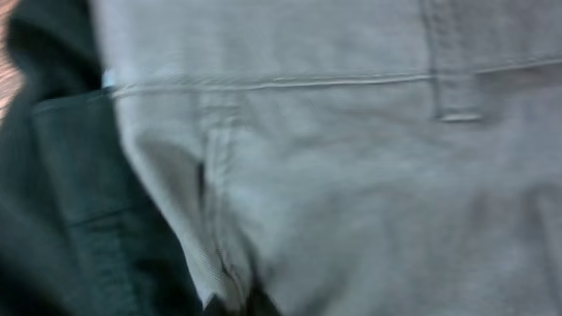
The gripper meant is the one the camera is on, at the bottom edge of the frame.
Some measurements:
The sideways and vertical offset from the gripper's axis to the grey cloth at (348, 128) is 3.4 centimeters right and 4.3 centimeters up.
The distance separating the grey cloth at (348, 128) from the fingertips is 6.4 centimeters.
